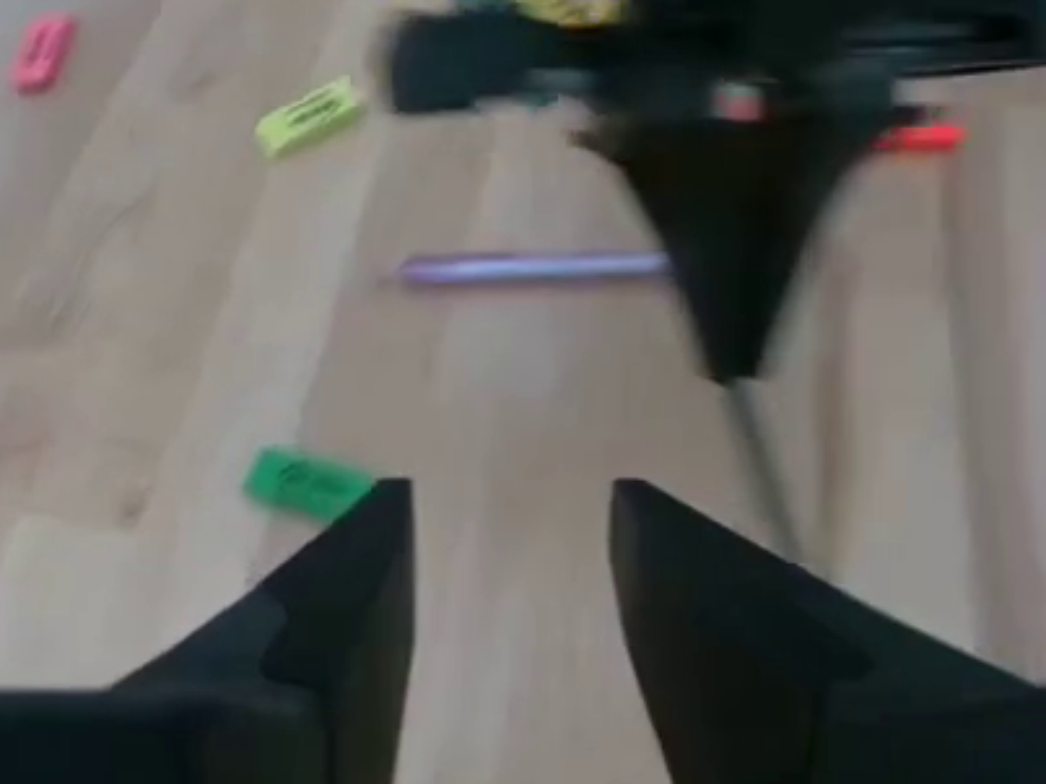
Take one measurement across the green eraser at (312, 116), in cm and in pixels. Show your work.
Real span ≈ 5.0 cm
Opposite edges: (260, 143), (358, 94)
Apparent span = sqrt((358 - 260)^2 + (143 - 94)^2) = 110 px
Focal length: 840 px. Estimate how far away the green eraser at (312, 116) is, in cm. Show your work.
Depth = focal length * real span / apparent span = 840 * 5.0 / 110 = 38.2 cm
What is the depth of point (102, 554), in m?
0.297
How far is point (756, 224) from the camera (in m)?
0.212
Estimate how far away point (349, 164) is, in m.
0.374
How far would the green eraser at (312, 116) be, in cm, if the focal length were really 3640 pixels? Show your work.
Depth = focal length * real span / apparent span = 3640 * 5.0 / 110 = 165.5 cm
